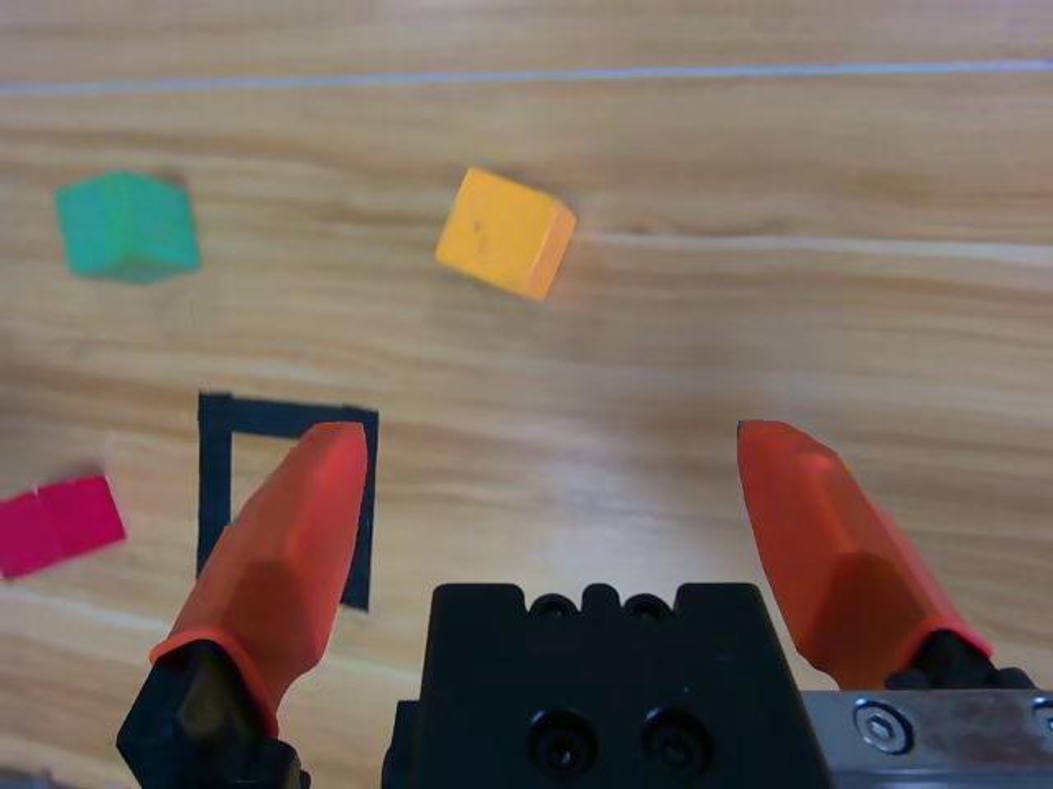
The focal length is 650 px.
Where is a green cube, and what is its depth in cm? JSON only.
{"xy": [125, 222], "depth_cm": 28.7}
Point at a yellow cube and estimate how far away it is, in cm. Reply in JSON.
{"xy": [505, 237], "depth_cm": 24.9}
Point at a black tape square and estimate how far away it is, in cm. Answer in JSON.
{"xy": [224, 415], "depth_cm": 33.1}
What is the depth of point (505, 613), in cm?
7.7
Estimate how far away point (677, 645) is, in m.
0.074
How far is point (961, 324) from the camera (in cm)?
24.9
